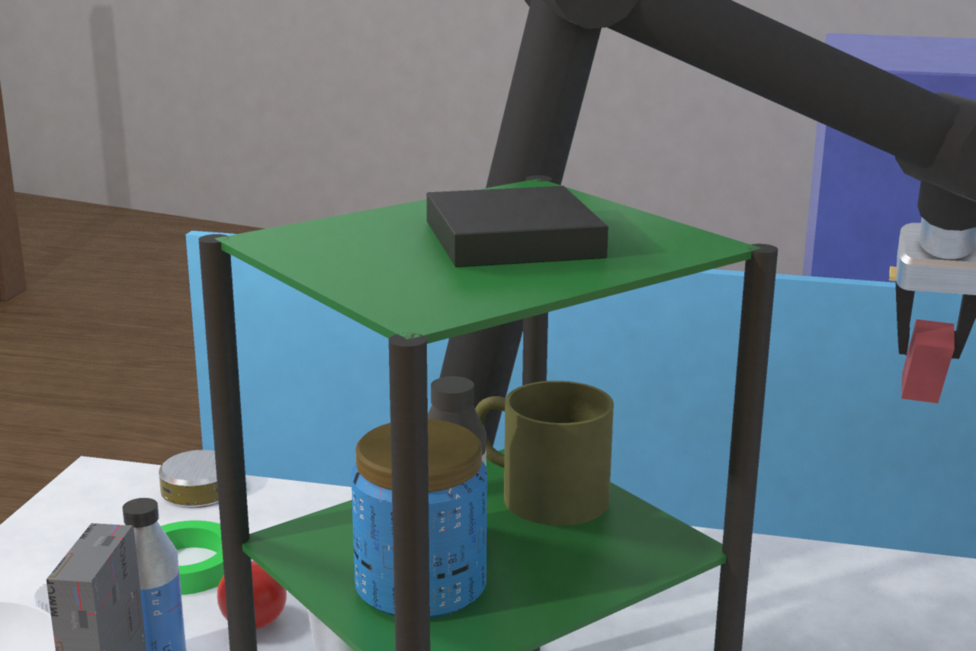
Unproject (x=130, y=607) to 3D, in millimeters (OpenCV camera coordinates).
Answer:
(-296, 234, 1058)

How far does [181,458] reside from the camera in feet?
4.857

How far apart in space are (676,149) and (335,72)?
1304 mm

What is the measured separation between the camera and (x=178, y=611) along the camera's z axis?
1.134 meters

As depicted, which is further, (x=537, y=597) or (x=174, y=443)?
(x=174, y=443)

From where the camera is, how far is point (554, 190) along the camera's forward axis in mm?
881

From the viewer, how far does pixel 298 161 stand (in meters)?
4.831

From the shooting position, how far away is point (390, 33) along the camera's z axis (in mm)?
4496

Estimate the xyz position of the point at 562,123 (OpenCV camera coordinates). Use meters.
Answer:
(0.061, -0.166, 1.045)

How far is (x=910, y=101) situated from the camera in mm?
1063

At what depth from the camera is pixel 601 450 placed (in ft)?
3.077

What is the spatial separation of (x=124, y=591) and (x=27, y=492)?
6.796ft

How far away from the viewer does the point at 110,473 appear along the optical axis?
152.1 cm

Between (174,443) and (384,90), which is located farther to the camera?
(384,90)

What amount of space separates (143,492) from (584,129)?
303.8cm

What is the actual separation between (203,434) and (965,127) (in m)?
1.246

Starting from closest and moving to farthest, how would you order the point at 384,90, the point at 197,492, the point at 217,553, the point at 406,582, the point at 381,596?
the point at 406,582
the point at 381,596
the point at 217,553
the point at 197,492
the point at 384,90
